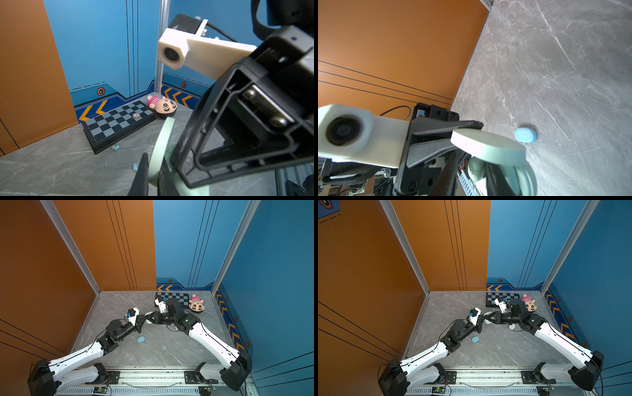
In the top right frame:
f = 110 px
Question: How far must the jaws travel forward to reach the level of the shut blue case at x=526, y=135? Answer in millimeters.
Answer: 165 millimeters

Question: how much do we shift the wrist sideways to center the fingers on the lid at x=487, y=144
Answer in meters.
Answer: right by 0.010 meters

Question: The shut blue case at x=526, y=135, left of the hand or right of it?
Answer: right

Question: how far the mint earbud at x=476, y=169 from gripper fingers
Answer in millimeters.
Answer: 10 millimeters

